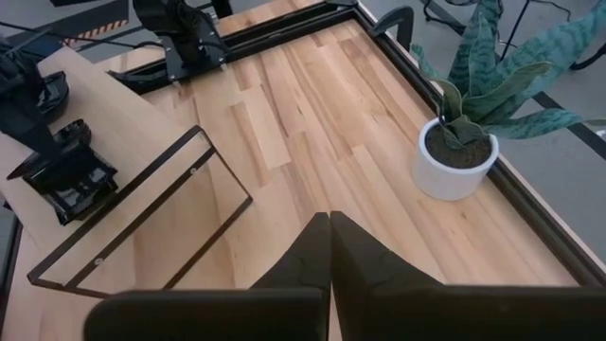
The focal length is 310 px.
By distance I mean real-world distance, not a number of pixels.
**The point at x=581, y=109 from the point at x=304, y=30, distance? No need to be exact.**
Straight-line distance, the point at x=581, y=109 to the point at x=304, y=30: 153 centimeters.

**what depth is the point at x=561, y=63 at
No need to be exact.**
In this image, the depth of the point at x=561, y=63 is roughly 29 centimeters.

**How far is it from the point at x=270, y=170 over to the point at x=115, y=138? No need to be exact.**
The segment joining the point at x=270, y=170 and the point at x=115, y=138 has a length of 22 centimeters.

